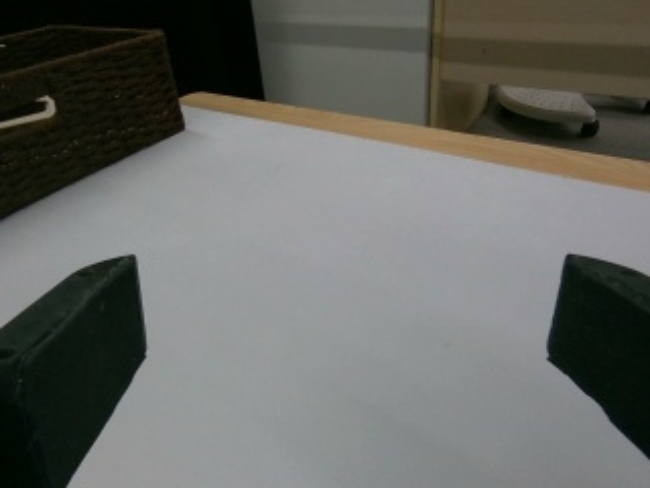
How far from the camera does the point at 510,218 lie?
34.5 centimetres

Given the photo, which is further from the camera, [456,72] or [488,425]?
[456,72]

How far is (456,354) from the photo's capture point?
249 millimetres

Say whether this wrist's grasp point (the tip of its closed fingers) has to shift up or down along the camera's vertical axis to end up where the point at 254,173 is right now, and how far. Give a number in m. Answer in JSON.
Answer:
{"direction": "up", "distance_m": 0.077}

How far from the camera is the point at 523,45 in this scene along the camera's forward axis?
129.1cm

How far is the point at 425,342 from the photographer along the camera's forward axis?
0.26 metres

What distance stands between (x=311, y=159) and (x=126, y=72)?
0.23m

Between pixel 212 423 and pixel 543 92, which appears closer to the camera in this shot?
pixel 212 423

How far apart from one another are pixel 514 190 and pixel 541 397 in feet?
0.66

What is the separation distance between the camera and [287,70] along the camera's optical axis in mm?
1757

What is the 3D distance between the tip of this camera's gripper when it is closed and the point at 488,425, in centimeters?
15.0

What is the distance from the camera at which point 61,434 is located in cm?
6.5

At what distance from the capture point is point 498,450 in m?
0.20

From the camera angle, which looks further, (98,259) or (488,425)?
(98,259)

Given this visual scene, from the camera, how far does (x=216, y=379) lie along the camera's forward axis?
0.25 m

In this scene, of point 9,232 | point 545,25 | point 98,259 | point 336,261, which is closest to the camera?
point 336,261

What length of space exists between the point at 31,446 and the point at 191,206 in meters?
0.36

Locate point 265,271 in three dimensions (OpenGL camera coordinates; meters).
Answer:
(-0.044, -0.020, -0.321)

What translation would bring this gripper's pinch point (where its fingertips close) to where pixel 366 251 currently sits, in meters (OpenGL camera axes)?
(0.027, 0.001, -0.217)

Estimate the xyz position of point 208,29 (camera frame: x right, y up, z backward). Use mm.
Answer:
(-427, 782, -1585)

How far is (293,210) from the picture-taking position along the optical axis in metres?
0.38

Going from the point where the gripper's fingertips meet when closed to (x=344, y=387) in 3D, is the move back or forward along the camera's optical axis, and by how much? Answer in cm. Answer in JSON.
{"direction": "forward", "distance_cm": 12.5}

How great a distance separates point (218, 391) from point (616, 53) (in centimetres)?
137.0

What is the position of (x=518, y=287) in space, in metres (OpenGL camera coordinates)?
(0.123, -0.028, -0.286)

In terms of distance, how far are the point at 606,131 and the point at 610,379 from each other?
1.99 m

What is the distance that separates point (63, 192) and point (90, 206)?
5.7cm

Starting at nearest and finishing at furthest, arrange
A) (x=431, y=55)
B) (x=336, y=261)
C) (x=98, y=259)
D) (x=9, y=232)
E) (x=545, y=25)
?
(x=336, y=261) < (x=98, y=259) < (x=9, y=232) < (x=545, y=25) < (x=431, y=55)
